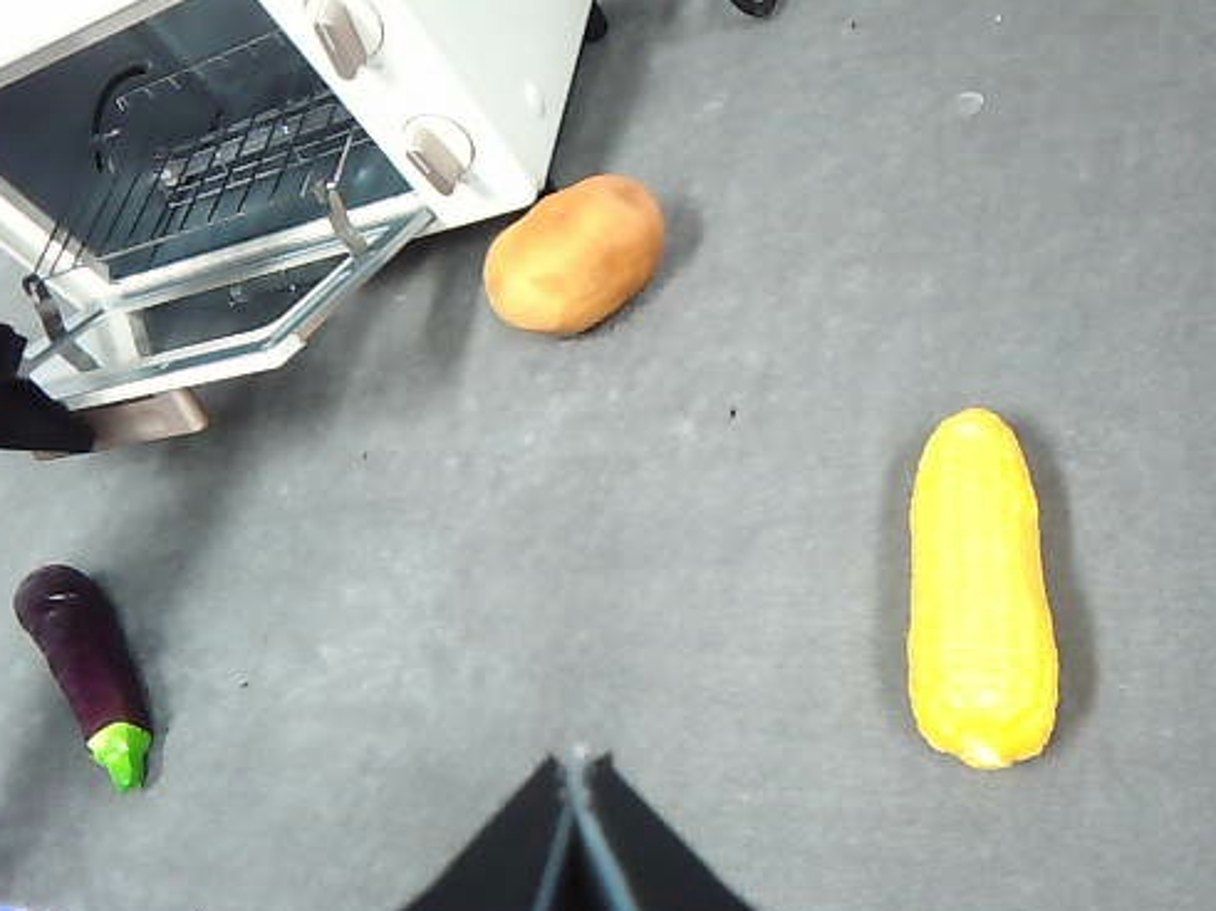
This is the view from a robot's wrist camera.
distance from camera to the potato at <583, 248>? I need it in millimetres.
Roughly 521mm from the viewpoint.
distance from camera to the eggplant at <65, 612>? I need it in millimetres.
Roughly 601mm from the viewpoint.
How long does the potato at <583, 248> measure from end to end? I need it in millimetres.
close to 90mm
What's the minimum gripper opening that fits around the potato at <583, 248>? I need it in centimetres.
Somewhere near 6.3cm.
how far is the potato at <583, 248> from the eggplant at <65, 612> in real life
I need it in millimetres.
The distance is about 337mm.
